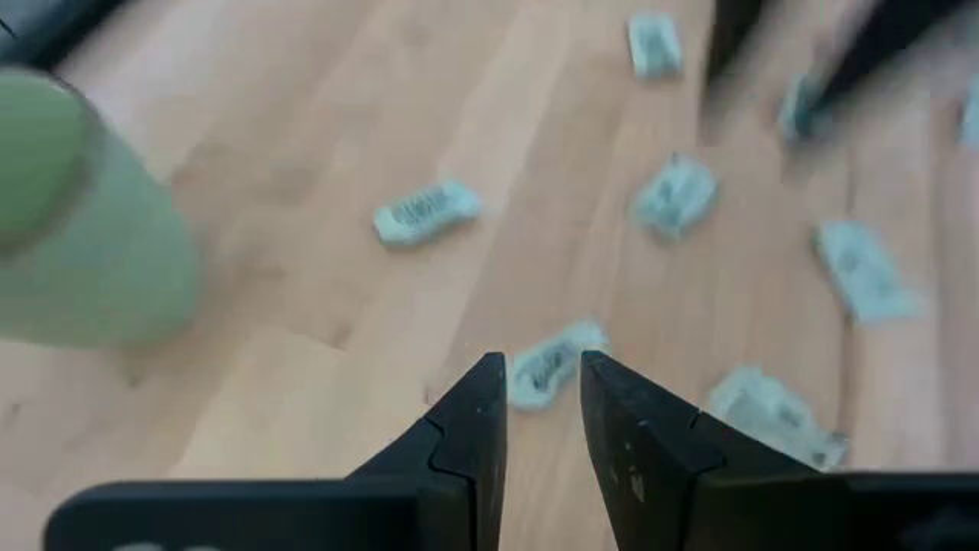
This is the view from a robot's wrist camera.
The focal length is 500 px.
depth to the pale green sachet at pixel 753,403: 233 millimetres
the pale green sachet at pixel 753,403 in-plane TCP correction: right by 112 millimetres and down by 78 millimetres
